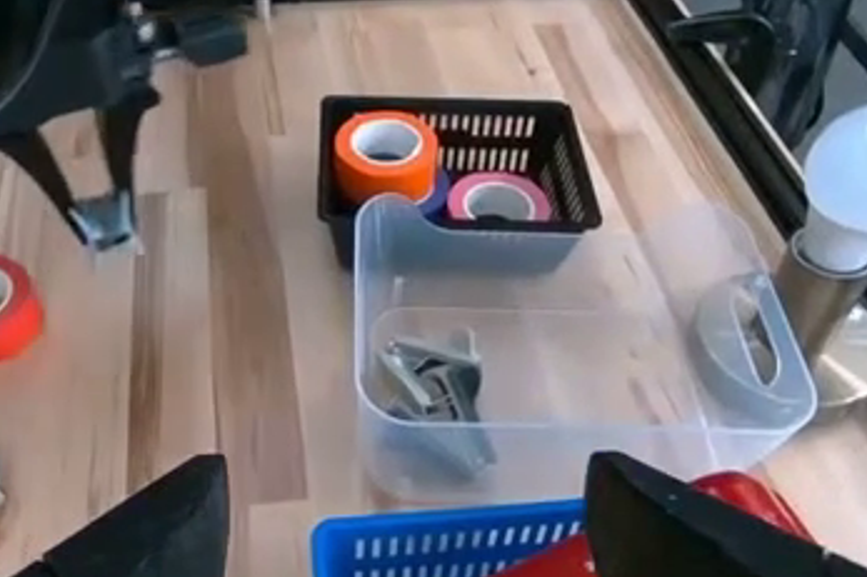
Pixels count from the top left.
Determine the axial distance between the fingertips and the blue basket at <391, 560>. 19.2 centimetres
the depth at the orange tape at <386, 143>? 50.7 centimetres
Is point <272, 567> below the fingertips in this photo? yes
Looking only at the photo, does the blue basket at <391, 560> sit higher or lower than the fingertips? lower
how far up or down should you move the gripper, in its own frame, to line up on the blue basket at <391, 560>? down by 15.0 centimetres
